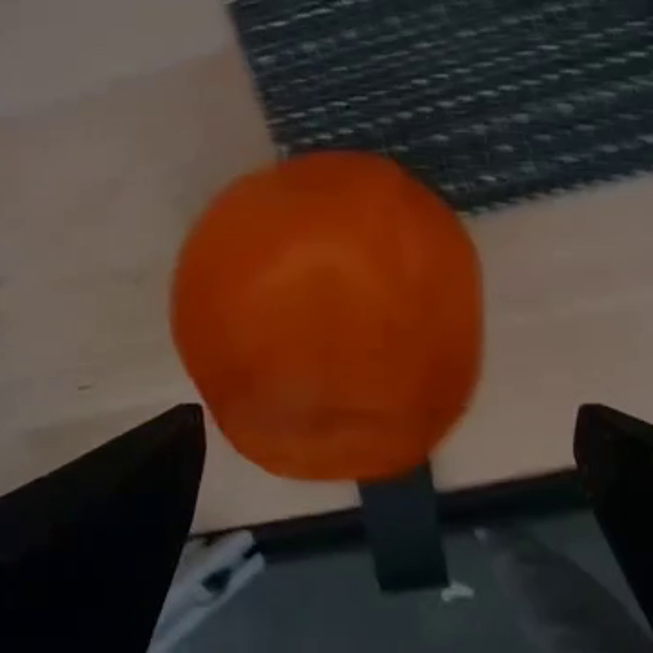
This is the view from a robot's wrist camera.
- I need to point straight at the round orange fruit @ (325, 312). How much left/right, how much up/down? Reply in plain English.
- Move 1.3 centimeters to the left and 2.2 centimeters up.
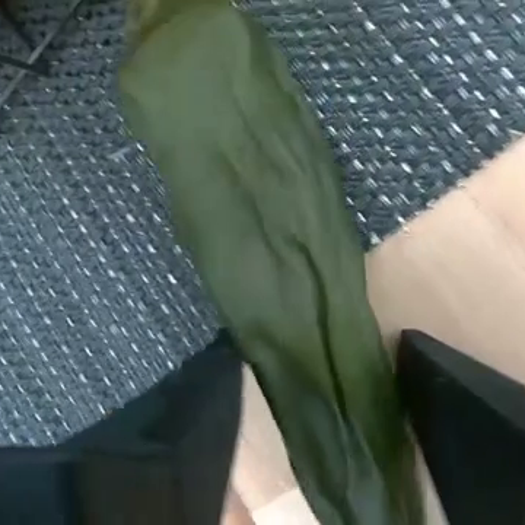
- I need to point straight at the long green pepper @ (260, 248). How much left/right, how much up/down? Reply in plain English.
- Move 1.5 centimeters to the left and 2.3 centimeters up.
